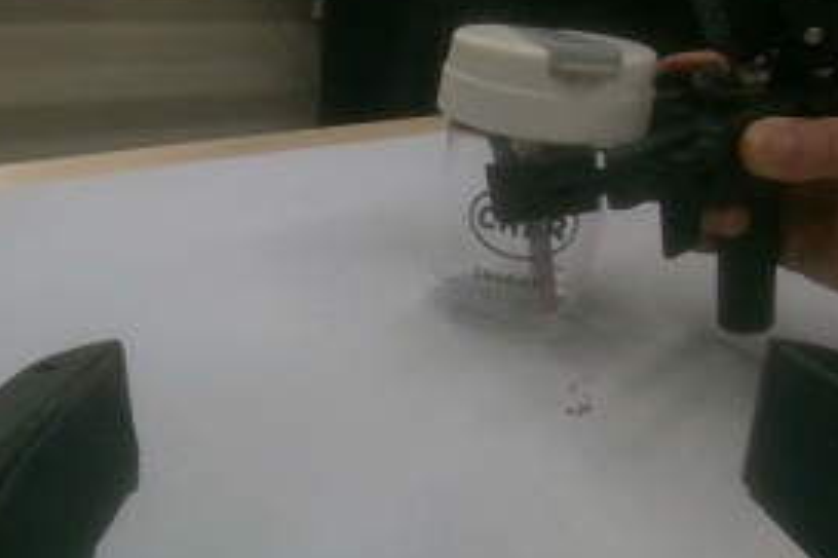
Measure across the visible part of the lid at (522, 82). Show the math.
Physical span ≈ 7.7 cm
Edges: (440, 74), (652, 96)
Span in pixels = √((652 − 440)² + (96 − 74)²) = 213 px
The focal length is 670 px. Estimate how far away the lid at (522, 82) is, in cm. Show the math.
Depth = focal length × physical span / span in pixels = 670 × 7.7 / 213 = 24.2 cm
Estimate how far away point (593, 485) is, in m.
0.22
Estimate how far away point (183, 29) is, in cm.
153.4
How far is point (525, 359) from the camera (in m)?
0.28
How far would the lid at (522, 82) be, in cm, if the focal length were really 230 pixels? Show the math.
Depth = focal length × physical span / span in pixels = 230 × 7.7 / 213 = 8.3 cm
